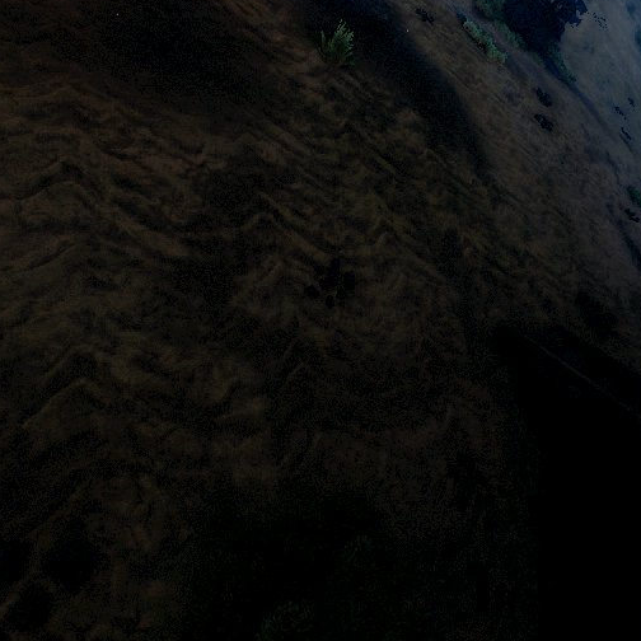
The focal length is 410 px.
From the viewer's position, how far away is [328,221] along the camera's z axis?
3.96 meters

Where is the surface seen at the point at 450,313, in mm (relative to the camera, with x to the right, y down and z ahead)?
(1387, -68, 4276)

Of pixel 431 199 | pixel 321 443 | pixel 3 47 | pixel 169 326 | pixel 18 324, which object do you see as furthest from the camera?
pixel 431 199

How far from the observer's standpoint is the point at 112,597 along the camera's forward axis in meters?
1.91

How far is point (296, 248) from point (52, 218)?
5.72 ft

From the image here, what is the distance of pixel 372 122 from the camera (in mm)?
5198

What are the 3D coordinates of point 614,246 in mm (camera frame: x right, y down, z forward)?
(6021, -1509, 8175)

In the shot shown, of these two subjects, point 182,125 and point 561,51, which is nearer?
point 182,125

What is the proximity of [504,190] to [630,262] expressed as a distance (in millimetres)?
3981

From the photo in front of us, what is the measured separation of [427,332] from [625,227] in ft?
27.0

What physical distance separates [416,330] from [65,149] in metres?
3.12

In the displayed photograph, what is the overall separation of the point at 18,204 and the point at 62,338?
94cm

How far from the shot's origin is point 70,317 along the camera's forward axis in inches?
94.7

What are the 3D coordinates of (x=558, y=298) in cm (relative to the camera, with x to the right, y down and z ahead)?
(345, -31, 579)

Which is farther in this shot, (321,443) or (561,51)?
(561,51)

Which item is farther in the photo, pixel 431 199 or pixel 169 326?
pixel 431 199

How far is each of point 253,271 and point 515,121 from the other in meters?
7.72

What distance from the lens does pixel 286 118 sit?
170 inches

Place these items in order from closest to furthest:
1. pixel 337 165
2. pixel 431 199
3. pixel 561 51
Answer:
1. pixel 337 165
2. pixel 431 199
3. pixel 561 51

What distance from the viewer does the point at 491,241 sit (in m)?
5.49

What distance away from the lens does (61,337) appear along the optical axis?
2.34 m

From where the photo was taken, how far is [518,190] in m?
6.79

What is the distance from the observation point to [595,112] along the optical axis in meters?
13.4
